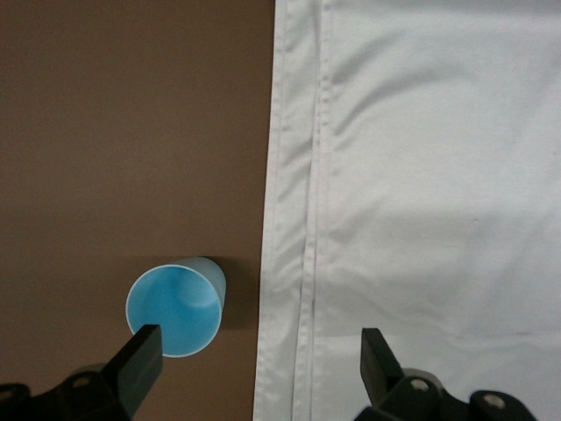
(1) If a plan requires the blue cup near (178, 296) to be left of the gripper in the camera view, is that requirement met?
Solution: yes
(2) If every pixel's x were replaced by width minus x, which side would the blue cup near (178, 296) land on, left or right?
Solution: right
